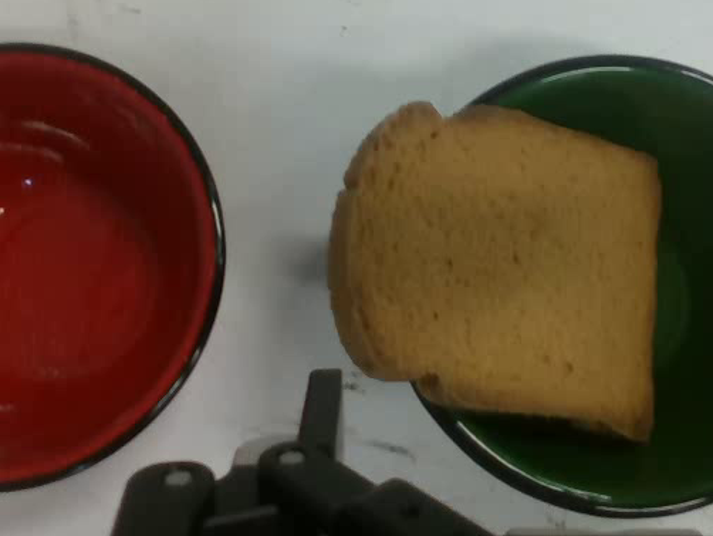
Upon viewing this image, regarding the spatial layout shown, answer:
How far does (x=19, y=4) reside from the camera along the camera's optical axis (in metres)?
0.365

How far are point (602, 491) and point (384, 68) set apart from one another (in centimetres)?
18.5

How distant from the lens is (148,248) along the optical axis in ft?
1.131

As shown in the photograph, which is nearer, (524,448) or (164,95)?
(524,448)

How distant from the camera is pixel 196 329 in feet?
0.957

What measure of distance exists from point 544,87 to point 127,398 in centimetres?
18.0

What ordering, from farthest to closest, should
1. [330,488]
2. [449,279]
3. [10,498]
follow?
1. [10,498]
2. [449,279]
3. [330,488]

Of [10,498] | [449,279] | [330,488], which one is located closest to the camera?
[330,488]

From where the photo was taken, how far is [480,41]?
353mm

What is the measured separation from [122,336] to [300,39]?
141mm

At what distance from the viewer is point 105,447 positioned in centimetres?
28.6

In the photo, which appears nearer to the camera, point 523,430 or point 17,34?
point 523,430

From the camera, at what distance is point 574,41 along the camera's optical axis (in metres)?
0.351

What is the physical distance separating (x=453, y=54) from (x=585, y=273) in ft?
0.373

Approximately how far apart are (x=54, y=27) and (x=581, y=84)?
218 millimetres

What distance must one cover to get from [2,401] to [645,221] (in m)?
0.249

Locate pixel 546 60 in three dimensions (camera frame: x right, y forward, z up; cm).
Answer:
(7.8, 35.1, 8.6)

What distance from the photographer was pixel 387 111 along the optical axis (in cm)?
35.2

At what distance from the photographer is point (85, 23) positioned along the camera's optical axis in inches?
14.27

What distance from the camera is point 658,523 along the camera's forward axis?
0.327 meters

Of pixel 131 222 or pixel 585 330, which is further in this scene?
pixel 131 222

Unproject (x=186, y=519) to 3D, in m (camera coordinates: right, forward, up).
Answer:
(-0.021, 0.111, -0.032)

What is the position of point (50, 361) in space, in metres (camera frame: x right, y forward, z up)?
(-0.119, 0.342, -0.036)
